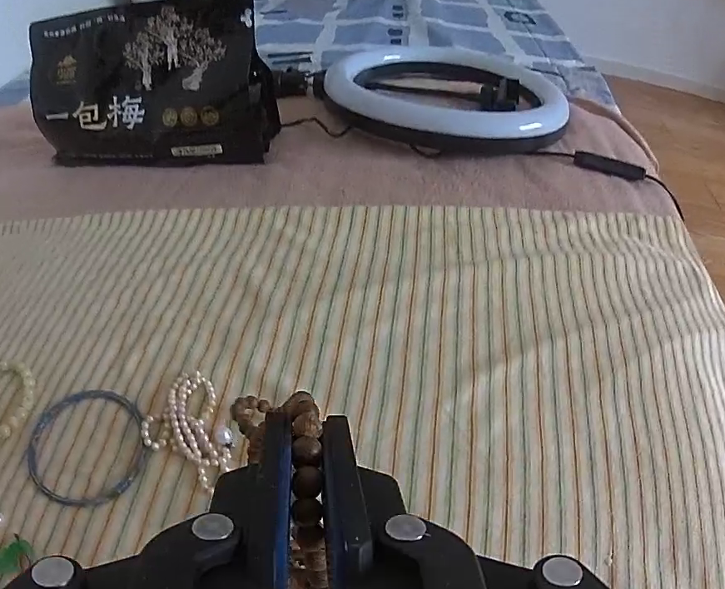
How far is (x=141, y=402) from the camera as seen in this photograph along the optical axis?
254 mm

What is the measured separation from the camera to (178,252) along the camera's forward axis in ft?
1.11

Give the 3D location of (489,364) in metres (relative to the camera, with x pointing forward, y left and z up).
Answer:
(0.271, -0.070, -0.038)

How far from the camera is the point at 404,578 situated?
0.07m

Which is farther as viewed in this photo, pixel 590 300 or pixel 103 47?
pixel 103 47

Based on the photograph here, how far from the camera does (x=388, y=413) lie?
9.95 inches

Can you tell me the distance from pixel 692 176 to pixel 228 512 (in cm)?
135.6

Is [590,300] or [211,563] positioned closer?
[211,563]

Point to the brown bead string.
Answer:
(306, 481)

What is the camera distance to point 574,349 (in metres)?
0.28

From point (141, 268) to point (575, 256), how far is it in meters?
0.30

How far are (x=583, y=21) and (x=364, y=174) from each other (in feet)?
4.66

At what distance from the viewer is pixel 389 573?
0.07 meters

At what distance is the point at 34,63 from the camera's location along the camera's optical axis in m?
0.38

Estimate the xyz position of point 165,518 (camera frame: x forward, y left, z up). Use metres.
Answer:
(0.211, 0.090, -0.106)

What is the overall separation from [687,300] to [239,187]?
1.158ft

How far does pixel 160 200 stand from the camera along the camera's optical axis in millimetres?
391

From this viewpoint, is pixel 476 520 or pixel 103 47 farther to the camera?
pixel 103 47
